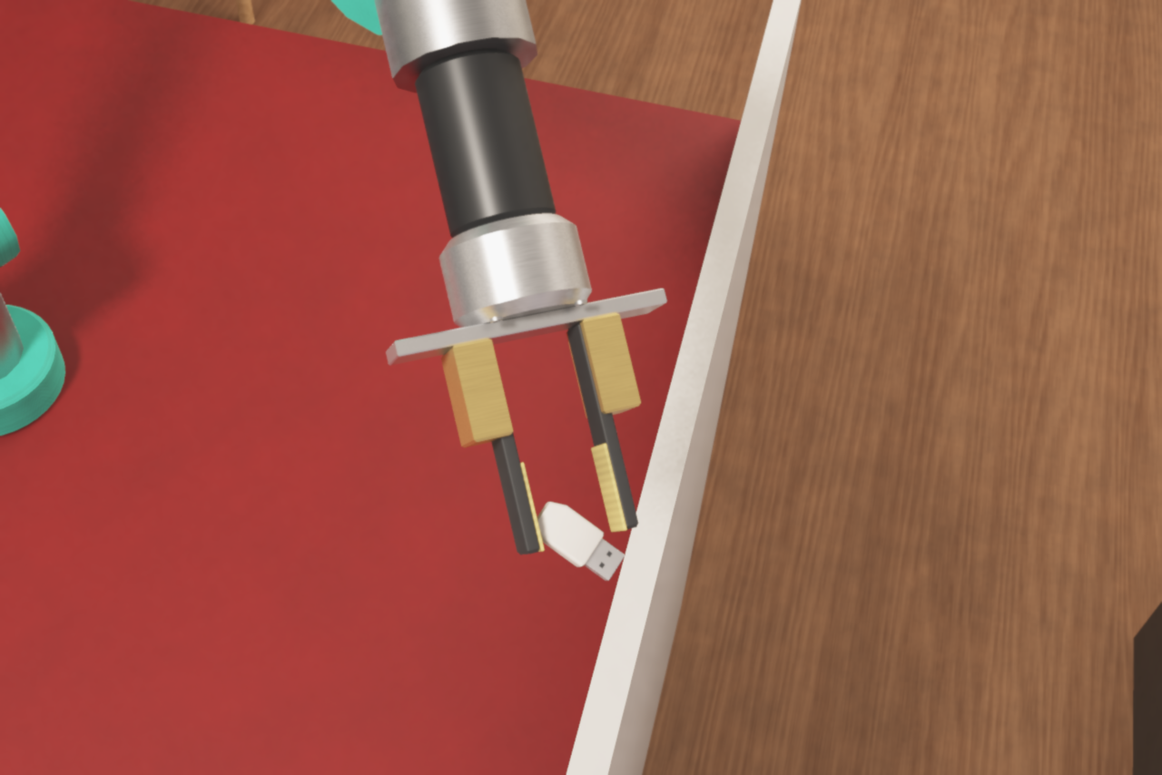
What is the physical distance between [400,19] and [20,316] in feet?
1.916

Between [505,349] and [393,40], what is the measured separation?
0.518 metres

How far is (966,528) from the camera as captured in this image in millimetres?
2019

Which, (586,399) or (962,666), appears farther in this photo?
(962,666)

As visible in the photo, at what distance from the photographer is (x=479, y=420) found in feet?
1.700

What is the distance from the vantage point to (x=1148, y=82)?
104.26 inches

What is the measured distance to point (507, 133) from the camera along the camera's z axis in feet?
1.731

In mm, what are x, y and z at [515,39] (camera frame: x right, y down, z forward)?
(-25, -134, 531)

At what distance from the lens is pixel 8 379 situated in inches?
37.92

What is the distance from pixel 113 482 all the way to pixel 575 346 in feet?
1.727

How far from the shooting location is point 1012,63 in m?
2.666

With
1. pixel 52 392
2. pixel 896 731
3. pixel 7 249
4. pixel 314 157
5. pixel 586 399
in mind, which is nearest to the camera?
pixel 586 399

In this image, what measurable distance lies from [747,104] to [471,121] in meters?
0.517

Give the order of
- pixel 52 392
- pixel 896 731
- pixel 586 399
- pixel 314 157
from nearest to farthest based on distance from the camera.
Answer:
pixel 586 399 < pixel 52 392 < pixel 314 157 < pixel 896 731

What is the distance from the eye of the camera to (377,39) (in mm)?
2638

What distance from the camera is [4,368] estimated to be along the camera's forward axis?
959mm

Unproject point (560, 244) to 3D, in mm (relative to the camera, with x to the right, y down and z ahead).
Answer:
(-8, -54, 524)

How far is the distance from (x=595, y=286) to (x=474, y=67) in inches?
22.05

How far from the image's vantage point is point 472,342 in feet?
1.713

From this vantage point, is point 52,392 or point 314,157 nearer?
point 52,392

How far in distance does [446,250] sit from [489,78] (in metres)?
0.068

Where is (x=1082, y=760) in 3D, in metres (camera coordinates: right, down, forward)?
(0.655, 0.488, 1.808)

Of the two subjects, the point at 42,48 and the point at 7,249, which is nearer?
the point at 7,249
